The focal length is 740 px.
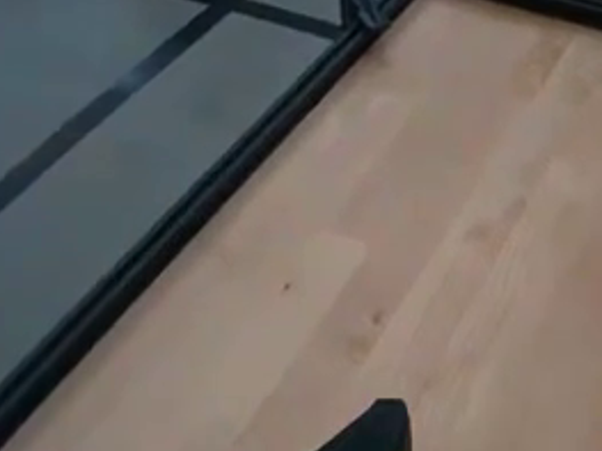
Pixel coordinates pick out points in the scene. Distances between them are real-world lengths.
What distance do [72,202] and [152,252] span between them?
1.302 m

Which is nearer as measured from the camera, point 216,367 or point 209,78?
point 216,367

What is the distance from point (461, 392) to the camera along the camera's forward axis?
47.3cm

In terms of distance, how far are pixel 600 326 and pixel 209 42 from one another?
1871 millimetres

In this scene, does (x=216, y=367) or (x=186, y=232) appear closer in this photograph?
(x=216, y=367)

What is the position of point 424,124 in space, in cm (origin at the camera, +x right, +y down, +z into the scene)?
(11.1, -8.9, 66.1)

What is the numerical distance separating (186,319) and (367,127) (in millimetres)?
240

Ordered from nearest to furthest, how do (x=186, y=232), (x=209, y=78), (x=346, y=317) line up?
(x=346, y=317)
(x=186, y=232)
(x=209, y=78)

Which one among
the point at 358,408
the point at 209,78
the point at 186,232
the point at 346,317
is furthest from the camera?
the point at 209,78

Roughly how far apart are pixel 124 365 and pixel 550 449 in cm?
28.9

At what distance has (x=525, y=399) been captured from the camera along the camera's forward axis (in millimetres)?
462

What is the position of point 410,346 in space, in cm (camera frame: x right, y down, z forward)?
(7.6, 8.4, 50.4)

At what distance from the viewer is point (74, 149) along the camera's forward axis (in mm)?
1939

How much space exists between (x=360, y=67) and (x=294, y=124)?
0.104 m

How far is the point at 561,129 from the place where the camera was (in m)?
0.639

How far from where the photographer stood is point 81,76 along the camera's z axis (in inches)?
84.74

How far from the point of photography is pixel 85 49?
223.9 cm

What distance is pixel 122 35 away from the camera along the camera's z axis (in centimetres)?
227.9

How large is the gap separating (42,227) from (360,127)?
1256mm

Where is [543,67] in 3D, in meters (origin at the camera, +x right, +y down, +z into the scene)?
(0.234, -0.153, 0.701)

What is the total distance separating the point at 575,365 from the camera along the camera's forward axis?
474mm

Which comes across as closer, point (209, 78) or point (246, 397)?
point (246, 397)

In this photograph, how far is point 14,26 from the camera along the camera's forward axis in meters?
2.351
